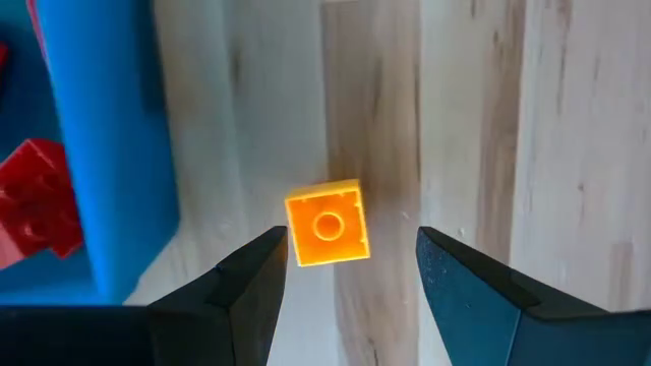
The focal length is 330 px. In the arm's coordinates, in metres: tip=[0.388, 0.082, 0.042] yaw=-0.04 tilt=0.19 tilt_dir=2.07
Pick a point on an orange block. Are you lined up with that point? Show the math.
Orange block: pixel (323, 206)
Where the gripper would land: (359, 215)
Error right in the image ≈ -0.015 m
Error up in the image ≈ 0.004 m
Image right, in the arm's axes = (cos(yaw), sin(yaw)) = (cos(-0.04), sin(-0.04)) = (0.999, -0.040)
Image up, in the arm's axes = (-sin(yaw), cos(yaw)) = (0.040, 0.999)
Move = error right × image right + error up × image up = -0.015 × (0.999, -0.040) + 0.004 × (0.040, 0.999) = (-0.015, 0.005) m
Target = tip + move = (0.388, 0.082) + (-0.015, 0.005) = (0.373, 0.087) m
Length of the move = √((-0.015)² + 0.005²) = 0.016 m
Lined up (within 0.02 m)? 0.016 < 0.02, so yes
